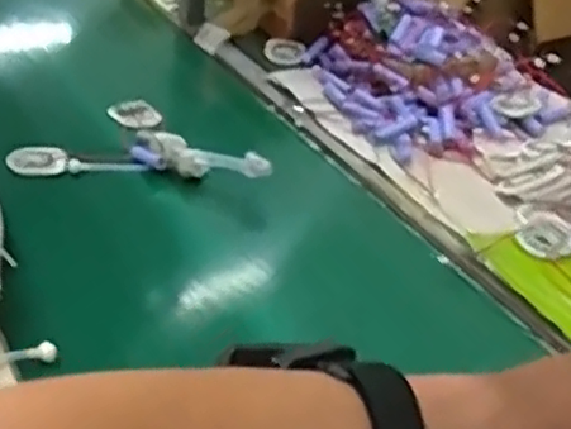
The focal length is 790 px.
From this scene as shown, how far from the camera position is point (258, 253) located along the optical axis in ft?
2.647

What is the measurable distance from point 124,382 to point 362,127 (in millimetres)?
704

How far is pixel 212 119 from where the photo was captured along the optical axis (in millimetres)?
1366

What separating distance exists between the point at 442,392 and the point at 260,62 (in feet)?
2.723

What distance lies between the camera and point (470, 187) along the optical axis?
840 mm

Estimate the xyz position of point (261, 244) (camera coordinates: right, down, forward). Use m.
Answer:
(-0.026, 0.032, 0.810)

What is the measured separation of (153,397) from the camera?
0.845 feet

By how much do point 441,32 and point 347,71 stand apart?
0.404ft

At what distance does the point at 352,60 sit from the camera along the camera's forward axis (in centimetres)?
104.6

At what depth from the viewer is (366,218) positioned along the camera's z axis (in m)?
0.788

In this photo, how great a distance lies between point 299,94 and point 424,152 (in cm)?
18.7

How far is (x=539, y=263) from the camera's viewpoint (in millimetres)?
739

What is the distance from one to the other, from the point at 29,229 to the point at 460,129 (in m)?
0.494

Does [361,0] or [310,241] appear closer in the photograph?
[310,241]

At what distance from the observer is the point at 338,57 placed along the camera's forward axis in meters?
1.052

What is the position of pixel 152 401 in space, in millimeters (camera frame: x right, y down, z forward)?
(-44, 62, 255)

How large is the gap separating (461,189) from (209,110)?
2.019 ft

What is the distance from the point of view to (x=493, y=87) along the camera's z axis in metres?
1.019

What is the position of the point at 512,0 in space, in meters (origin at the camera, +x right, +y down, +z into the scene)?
(0.411, -0.392, 1.579)
